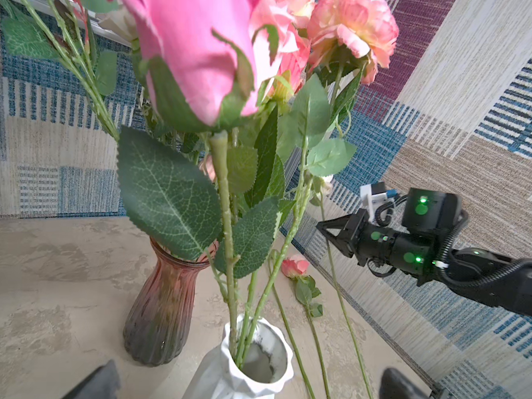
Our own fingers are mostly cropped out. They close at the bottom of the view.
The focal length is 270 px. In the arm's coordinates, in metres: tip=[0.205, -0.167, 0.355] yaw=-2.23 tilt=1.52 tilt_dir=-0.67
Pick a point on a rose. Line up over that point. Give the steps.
Rose: pixel (352, 22)
Spot straight below the gripper: below the image
Offset right in the image ~ 0.025 m
Offset up in the image ~ 0.169 m
Image right, in the arm's axes = (cos(yaw), sin(yaw)) = (cos(-2.23), sin(-2.23)) = (-0.612, -0.790)
Image up, in the arm's axes = (-sin(yaw), cos(yaw)) = (0.790, -0.612)
Move = offset right * image right + offset up * image up = 0.025 * (-0.612, -0.790) + 0.169 * (0.790, -0.612) = (0.118, -0.123) m
Goal = tip + move = (0.205, -0.167) + (0.118, -0.123) = (0.323, -0.290) m
Distance to move = sqrt(0.118**2 + (-0.123)**2) = 0.170 m
Lined up to begin with (within 0.02 m)? 0.170 >= 0.02, so no
